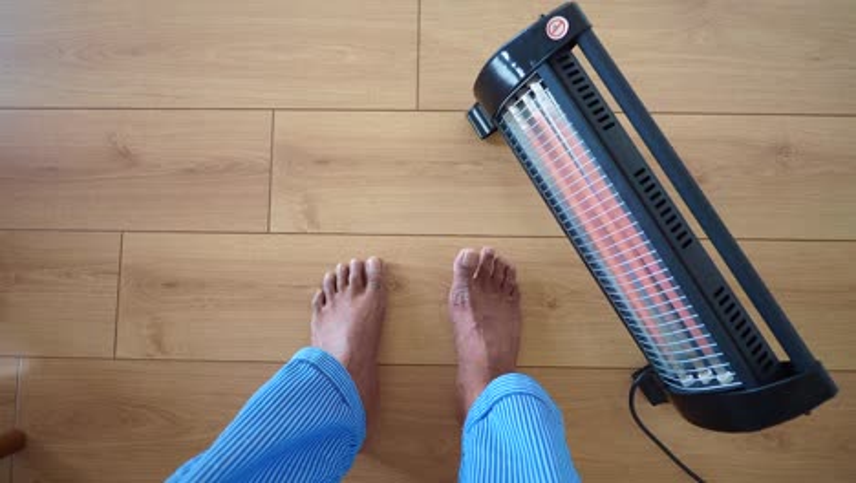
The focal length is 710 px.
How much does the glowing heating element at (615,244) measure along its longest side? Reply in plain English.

I'd guess 469 mm.

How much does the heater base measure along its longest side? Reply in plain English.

I'd guess 192 mm.

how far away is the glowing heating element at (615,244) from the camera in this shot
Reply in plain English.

That's 937 mm.

